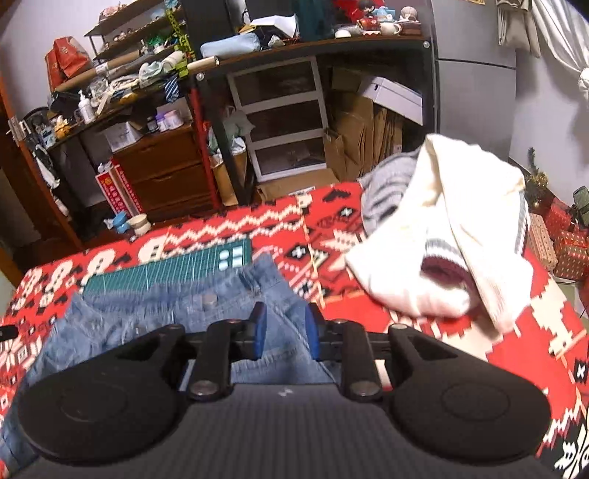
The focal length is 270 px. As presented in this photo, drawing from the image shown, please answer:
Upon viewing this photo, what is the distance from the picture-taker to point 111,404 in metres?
0.041

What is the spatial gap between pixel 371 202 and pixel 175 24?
131.6 centimetres

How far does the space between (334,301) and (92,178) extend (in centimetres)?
219.9

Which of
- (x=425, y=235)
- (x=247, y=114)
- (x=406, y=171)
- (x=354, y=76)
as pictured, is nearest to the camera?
(x=425, y=235)

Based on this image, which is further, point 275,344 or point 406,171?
point 406,171

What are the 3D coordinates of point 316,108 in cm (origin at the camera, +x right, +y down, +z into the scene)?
(17.1, -71.0, 133.7)

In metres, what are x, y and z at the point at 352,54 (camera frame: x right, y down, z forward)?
(0.335, -0.908, 1.075)

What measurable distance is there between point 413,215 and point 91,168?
2.195 metres

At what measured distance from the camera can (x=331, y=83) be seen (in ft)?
3.917

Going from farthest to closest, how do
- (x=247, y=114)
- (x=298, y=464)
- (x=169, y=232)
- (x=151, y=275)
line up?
(x=247, y=114)
(x=169, y=232)
(x=151, y=275)
(x=298, y=464)

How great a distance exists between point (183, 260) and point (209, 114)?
0.857 metres

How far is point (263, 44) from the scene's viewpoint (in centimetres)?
90.9

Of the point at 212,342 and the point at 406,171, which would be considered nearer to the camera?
the point at 212,342

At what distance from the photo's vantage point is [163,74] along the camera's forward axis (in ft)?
3.355

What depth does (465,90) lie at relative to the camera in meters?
0.878

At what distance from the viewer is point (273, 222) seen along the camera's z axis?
390 mm

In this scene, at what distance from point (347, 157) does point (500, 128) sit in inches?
34.22

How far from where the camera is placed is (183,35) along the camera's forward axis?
990 mm

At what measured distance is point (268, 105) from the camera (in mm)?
1313

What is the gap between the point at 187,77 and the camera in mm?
1014

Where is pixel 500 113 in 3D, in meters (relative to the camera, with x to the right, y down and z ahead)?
(1.076, -0.634, 0.925)

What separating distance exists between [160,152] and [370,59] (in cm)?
114.5

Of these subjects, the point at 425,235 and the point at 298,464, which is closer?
the point at 298,464
